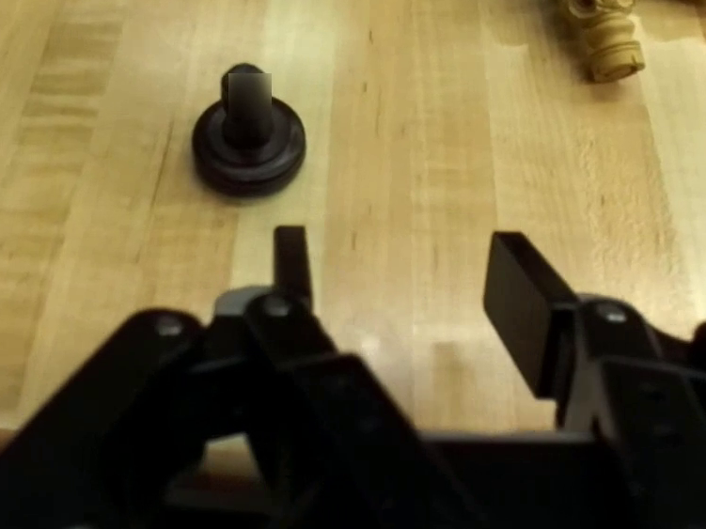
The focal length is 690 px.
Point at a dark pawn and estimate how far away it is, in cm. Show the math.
Position in the image: (247, 134)
Endpoints: (205, 111), (300, 166)
Span in the image = √((300 - 205)² + (166 - 111)²) = 110 px
True span ≈ 3.5 cm
Distance = focal length · true span / span in the image = 690 · 3.5 / 110 = 22.0 cm
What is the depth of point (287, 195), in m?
0.218
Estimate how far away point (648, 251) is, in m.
0.206
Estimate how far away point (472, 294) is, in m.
0.200
